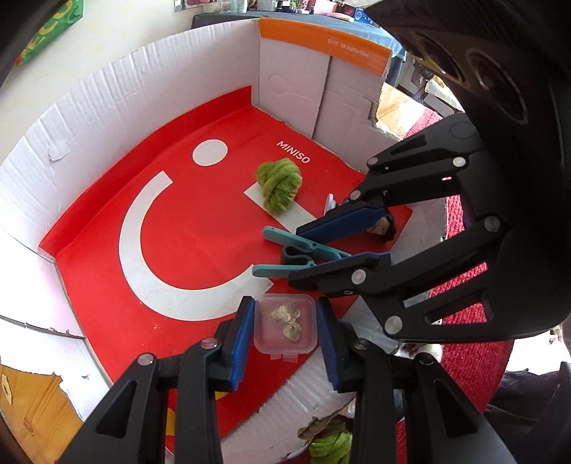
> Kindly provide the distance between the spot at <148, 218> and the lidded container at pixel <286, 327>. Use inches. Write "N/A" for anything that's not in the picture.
That's roughly 5.0 inches.
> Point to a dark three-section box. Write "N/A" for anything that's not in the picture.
N/A
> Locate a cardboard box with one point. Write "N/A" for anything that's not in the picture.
<150, 89>
